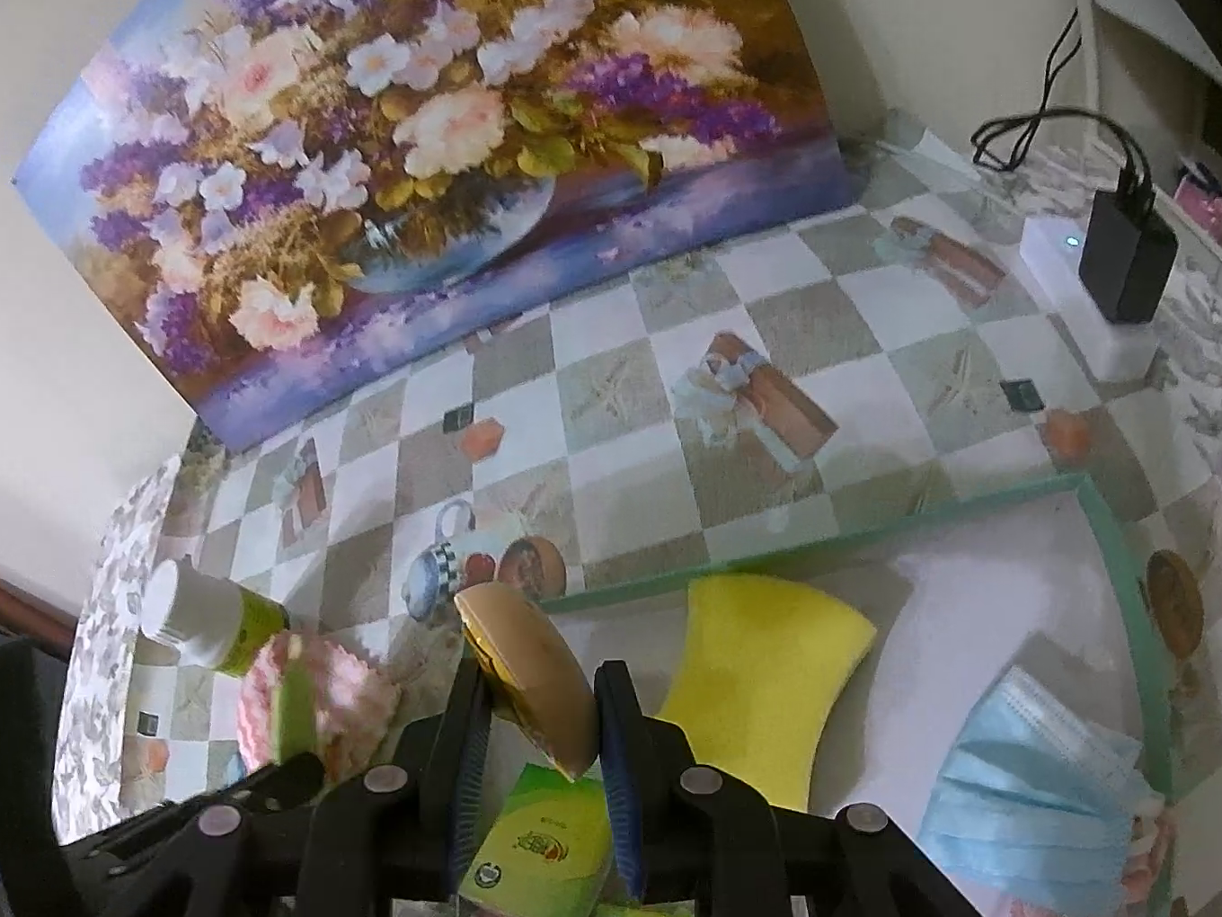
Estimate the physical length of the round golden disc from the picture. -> Somewhere around 1.8 inches.
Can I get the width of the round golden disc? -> Around 0.7 inches across.
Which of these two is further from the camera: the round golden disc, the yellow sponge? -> Probably the yellow sponge.
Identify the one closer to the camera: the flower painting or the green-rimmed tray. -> The green-rimmed tray, I think.
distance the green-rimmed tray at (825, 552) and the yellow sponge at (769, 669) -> The distance is about 2.3 inches.
